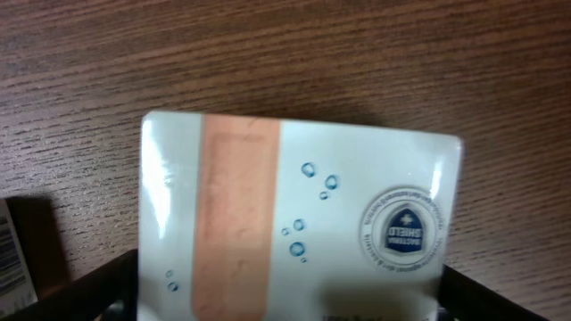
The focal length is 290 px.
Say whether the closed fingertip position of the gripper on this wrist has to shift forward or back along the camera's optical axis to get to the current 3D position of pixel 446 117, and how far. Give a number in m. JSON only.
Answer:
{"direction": "forward", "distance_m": 0.018}

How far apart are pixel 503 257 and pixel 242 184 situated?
11.4cm

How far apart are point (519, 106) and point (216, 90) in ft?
0.390

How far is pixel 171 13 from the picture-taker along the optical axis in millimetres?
105

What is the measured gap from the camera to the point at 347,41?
0.358 feet

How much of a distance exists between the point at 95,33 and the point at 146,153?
2.52 inches

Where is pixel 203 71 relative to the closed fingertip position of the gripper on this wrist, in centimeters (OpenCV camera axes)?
(-2.9, -6.7, 1.2)

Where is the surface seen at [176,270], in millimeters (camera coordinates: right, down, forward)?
(-27, 29, 74)

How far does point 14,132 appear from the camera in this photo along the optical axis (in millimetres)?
105

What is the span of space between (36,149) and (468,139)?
165mm

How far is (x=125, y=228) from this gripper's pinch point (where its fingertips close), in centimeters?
6.2

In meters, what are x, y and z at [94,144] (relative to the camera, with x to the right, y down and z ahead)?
(-0.070, -0.006, 0.107)

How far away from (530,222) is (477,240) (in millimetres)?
23

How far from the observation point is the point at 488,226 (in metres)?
0.116

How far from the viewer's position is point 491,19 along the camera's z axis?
0.111 m

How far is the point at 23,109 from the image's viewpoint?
10.5cm

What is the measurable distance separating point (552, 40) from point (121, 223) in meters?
0.181

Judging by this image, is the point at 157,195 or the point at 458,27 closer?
the point at 157,195

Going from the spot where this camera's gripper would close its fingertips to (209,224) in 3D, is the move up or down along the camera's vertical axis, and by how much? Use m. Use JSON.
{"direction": "up", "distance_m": 0.018}

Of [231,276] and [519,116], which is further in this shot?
[519,116]

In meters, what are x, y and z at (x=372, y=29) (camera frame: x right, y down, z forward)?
(0.034, -0.049, 0.109)

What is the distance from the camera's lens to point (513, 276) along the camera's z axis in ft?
0.385

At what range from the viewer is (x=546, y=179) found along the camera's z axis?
116 mm

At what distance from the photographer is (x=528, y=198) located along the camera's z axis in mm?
116

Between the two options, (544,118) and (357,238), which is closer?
(357,238)
